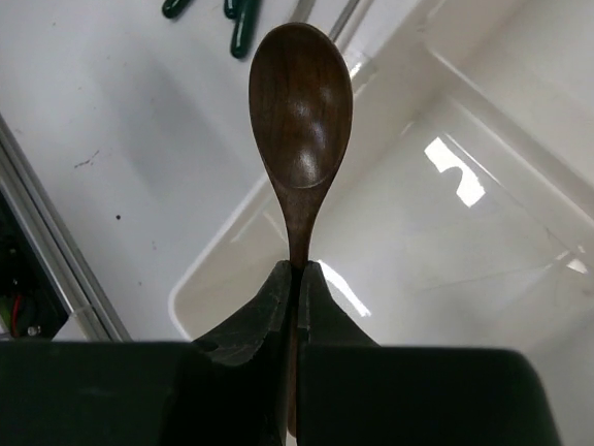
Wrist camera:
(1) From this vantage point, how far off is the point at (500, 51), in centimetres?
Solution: approx. 23 centimetres
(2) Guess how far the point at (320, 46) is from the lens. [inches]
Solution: approx. 5 inches
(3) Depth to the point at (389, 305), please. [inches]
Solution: approx. 11 inches
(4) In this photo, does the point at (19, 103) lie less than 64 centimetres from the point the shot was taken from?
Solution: yes
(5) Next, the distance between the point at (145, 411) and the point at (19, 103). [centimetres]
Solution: approx. 55 centimetres
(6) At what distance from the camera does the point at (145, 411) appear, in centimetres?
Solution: approx. 3 centimetres
